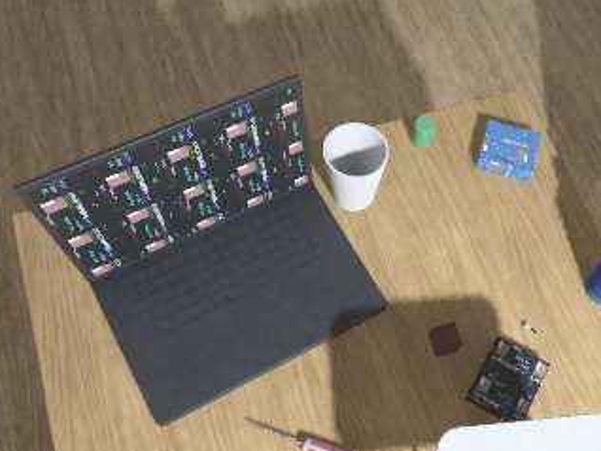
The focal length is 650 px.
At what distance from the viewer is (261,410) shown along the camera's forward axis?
0.82m

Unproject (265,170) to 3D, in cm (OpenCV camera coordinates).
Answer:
(-4.4, -7.1, 88.8)

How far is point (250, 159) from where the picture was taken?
2.814 feet

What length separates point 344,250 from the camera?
905 mm

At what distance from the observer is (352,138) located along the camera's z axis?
0.91 meters

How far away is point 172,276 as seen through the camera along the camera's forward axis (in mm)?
895

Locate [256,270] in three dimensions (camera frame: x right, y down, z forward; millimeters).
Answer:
(-59, 62, 894)

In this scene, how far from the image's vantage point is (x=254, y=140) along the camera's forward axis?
0.83 m

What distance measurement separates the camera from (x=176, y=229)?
35.23 inches

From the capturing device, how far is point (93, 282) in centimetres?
89.7

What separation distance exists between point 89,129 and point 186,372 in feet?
4.17

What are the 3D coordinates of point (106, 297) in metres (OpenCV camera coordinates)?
(-0.249, 0.096, 0.886)

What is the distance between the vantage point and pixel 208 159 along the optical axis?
0.82 meters

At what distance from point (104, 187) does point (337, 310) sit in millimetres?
318
